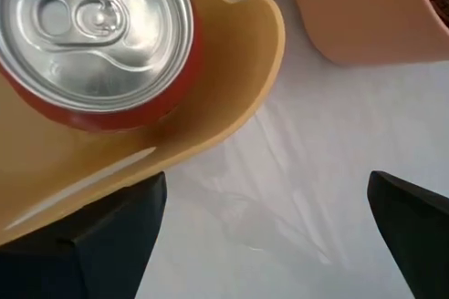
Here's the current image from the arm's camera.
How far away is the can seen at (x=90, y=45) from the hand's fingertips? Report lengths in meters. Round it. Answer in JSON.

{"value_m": 0.08}

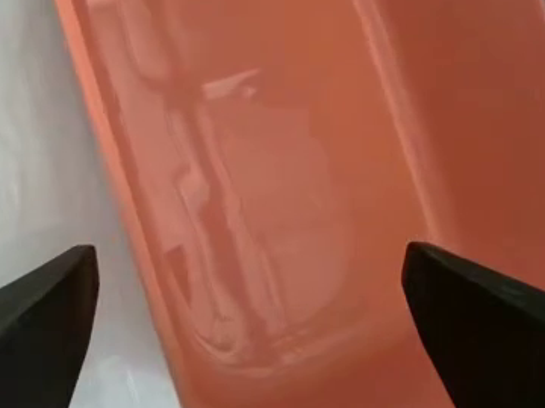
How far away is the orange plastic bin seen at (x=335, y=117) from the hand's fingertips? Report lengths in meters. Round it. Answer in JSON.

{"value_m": 0.14}

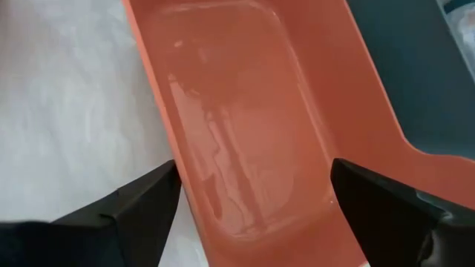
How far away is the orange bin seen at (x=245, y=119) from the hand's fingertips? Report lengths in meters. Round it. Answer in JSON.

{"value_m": 0.12}

